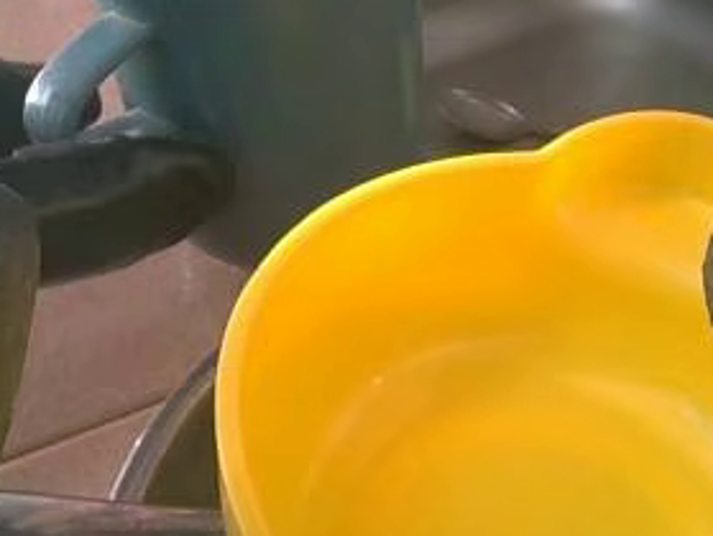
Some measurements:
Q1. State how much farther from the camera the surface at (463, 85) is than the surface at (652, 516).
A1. ~461 mm

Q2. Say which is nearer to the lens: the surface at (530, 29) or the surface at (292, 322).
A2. the surface at (292, 322)

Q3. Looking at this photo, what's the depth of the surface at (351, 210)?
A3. ~170 mm

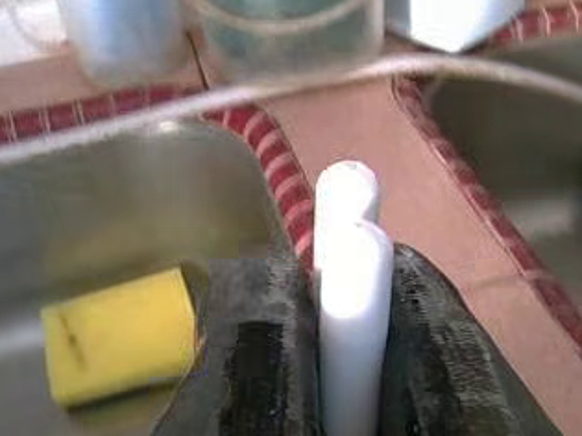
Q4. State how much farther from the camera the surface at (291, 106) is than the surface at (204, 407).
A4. ~340 mm

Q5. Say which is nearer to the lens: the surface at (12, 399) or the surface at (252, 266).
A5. the surface at (252, 266)

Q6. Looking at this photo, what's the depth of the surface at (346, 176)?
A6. ~89 mm

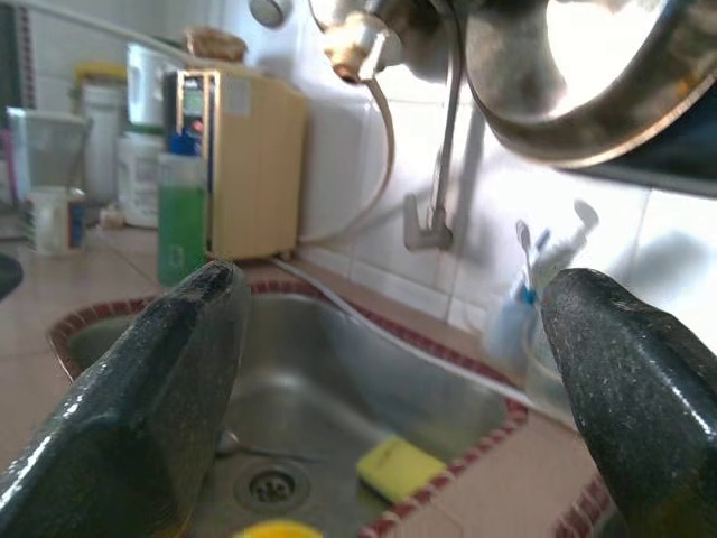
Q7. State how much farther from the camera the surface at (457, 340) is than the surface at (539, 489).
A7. ~232 mm

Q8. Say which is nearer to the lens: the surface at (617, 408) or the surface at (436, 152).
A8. the surface at (617, 408)

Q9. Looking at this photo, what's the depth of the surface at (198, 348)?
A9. ~70 mm

